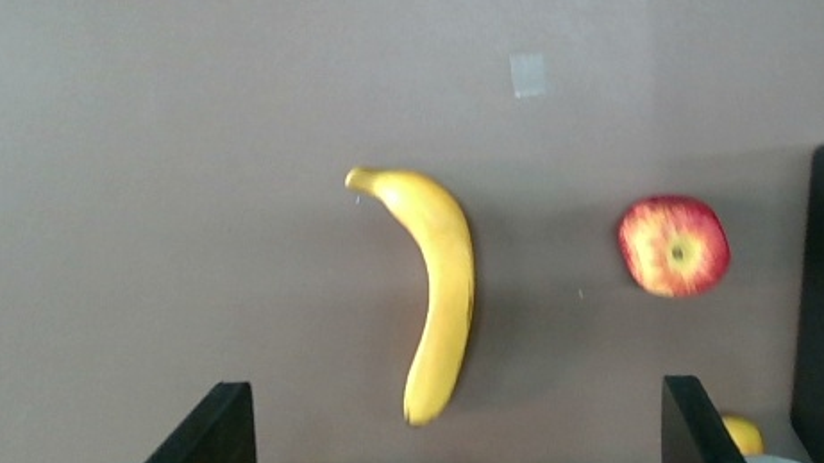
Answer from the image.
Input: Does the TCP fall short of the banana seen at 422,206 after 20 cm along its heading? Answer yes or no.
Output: yes
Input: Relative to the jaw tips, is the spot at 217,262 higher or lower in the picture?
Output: higher
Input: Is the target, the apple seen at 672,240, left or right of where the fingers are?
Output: right
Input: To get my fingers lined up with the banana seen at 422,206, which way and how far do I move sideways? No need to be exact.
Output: 2 in to the left
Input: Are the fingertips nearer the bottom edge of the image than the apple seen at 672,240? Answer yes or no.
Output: yes
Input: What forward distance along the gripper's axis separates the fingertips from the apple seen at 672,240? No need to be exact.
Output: about 12 in
